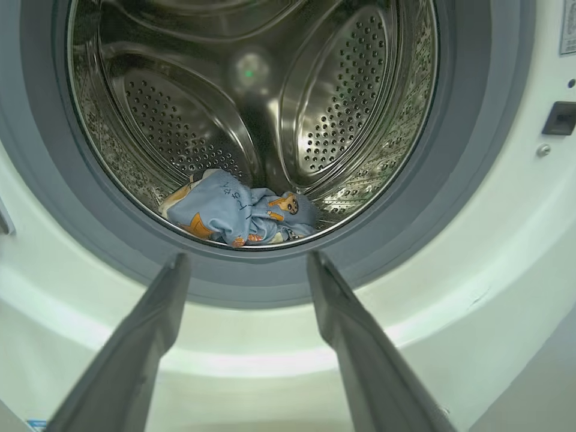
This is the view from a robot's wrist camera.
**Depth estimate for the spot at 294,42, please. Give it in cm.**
I'd estimate 46 centimetres.

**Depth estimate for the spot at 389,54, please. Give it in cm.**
I'd estimate 48 centimetres.

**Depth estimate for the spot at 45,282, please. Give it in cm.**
I'd estimate 21 centimetres.

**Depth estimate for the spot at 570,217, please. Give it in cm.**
I'd estimate 22 centimetres.

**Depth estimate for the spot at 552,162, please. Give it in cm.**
I'd estimate 22 centimetres.

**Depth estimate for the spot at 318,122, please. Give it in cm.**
I'd estimate 55 centimetres.

